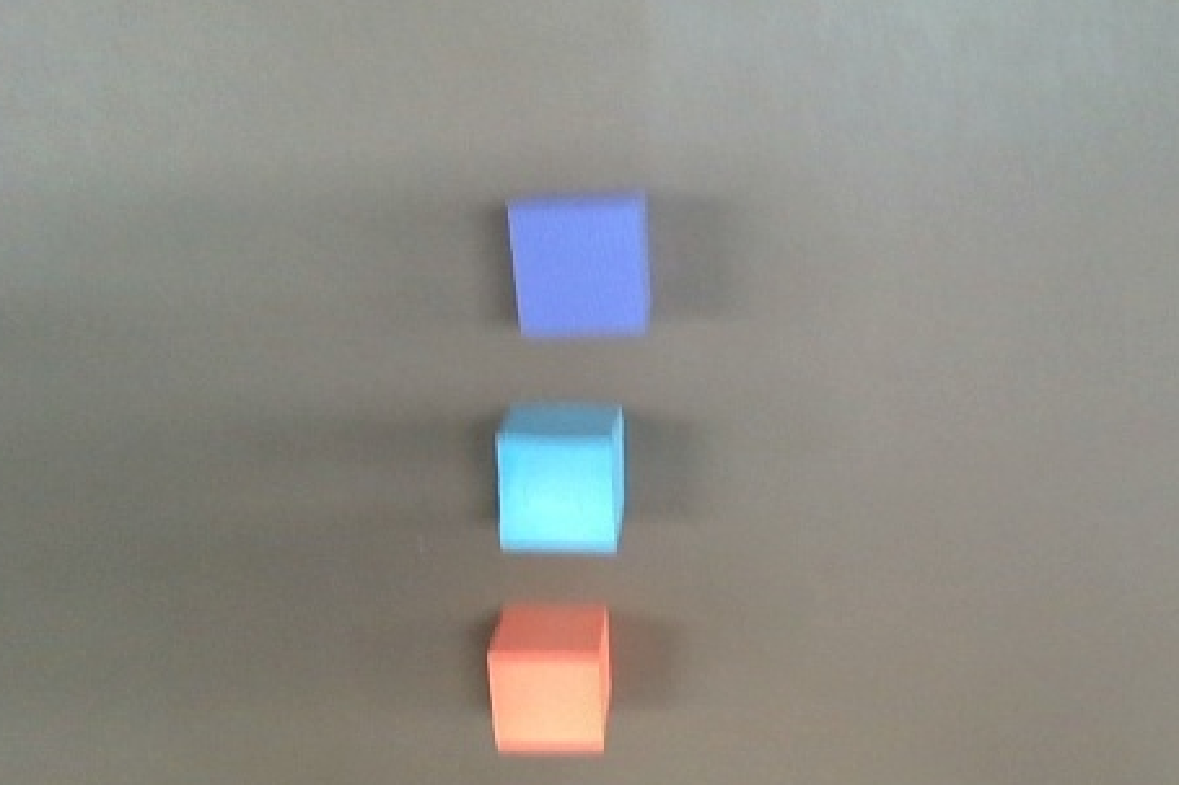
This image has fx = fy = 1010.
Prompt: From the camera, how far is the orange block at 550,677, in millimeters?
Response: About 558 mm from the camera.

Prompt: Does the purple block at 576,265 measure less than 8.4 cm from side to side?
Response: yes

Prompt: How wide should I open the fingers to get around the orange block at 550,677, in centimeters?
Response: It measures about 6.9 cm.

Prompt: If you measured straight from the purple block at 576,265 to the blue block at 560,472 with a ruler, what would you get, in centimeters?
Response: Somewhere around 10.2 cm.

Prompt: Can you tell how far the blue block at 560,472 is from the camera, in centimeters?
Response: 50.3 cm from the camera.

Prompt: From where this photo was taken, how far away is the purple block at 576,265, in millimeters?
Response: Close to 472 mm.

